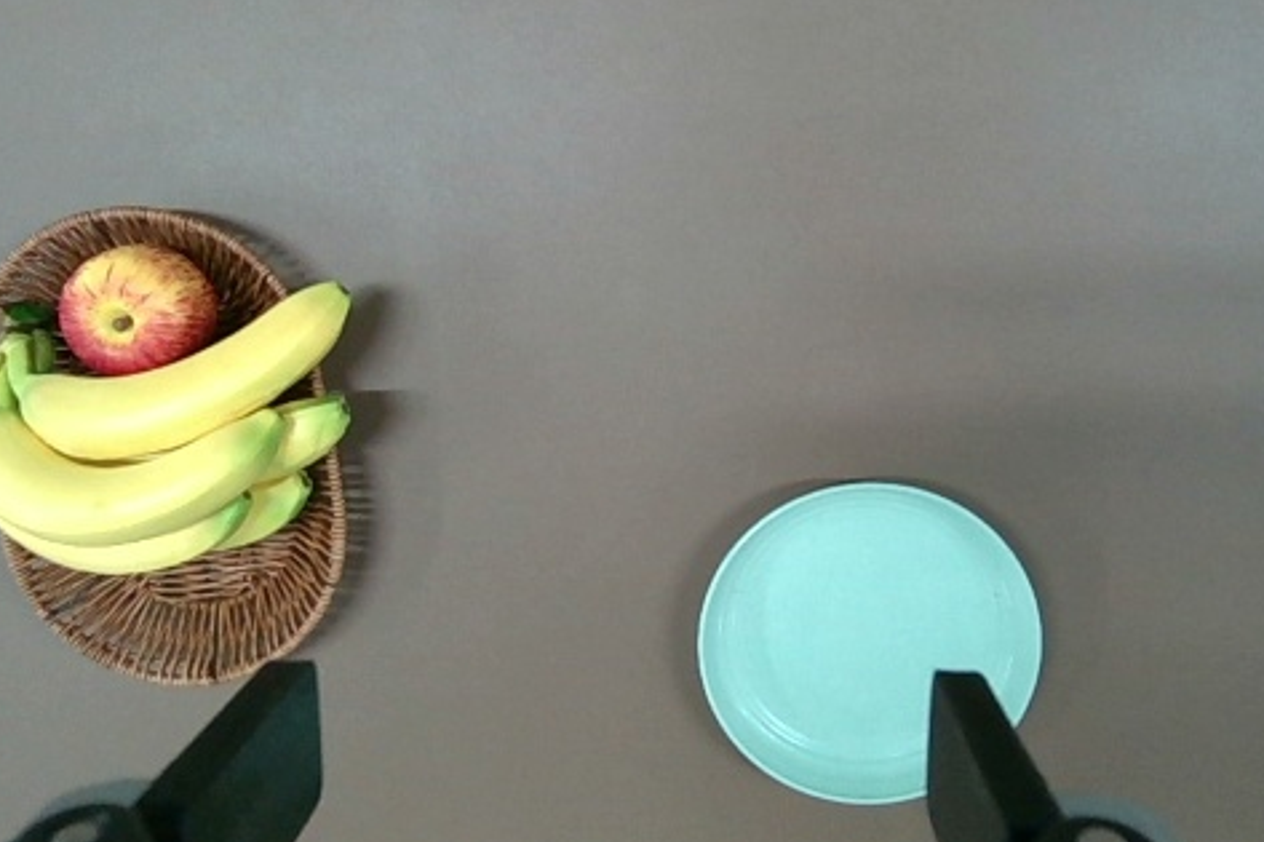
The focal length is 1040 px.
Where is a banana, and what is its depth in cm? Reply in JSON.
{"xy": [92, 418], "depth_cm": 52.9}
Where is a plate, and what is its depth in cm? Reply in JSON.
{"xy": [864, 586], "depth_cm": 61.5}
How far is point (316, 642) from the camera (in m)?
0.64
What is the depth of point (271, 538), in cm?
61.9
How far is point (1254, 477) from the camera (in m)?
0.61
